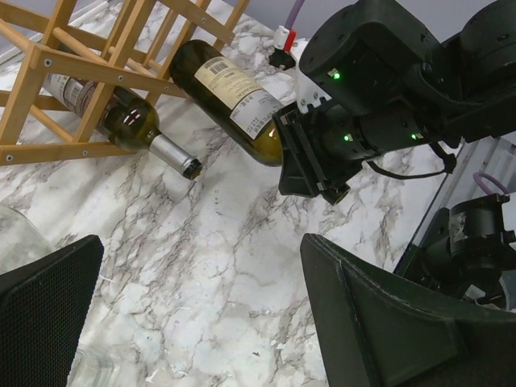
<question>Relative position in the image: is the marble at (201, 322) right or left of the wooden wine rack at (99, 68)?
[A] left [B] right</question>
<answer>B</answer>
<question>If the fingertips moved straight toward the wine bottle at (130, 120) and could travel 21 cm, would they fall short of it?
[A] No [B] Yes</question>
<answer>B</answer>
<question>For the wine bottle at (130, 120) to reach the marble at (201, 322), which vertical direction in the image does it need to move?
[A] up [B] down</question>
<answer>B</answer>
<question>In the image, going from the marble at (201, 322) to the wooden wine rack at (99, 68), is the direction up or down?
[A] up [B] down</question>
<answer>A</answer>
